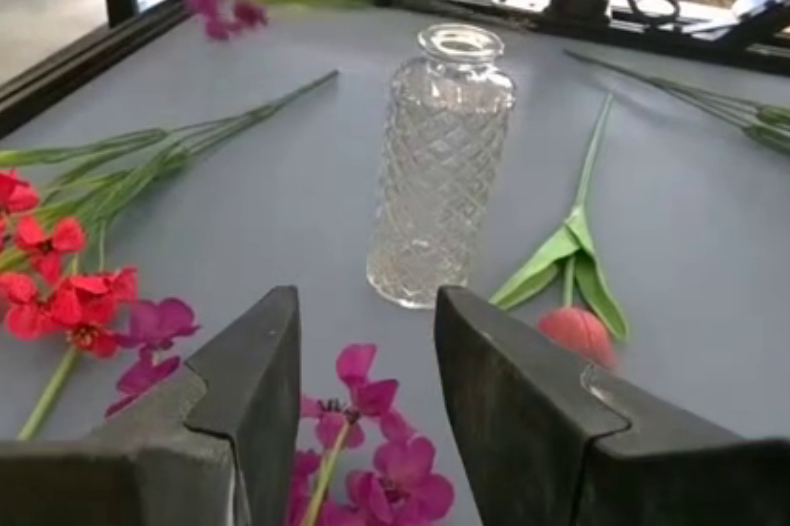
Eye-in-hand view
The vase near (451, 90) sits 9.9 inches from the camera.
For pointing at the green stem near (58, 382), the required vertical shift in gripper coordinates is down.
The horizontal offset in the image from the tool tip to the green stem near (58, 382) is 4.7 inches to the left.
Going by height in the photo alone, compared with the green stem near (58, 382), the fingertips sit higher.
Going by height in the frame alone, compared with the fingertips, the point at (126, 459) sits lower.
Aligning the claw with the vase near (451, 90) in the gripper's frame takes 1.8 inches to the right and 0.6 inches up.
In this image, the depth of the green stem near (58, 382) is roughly 10.4 inches.
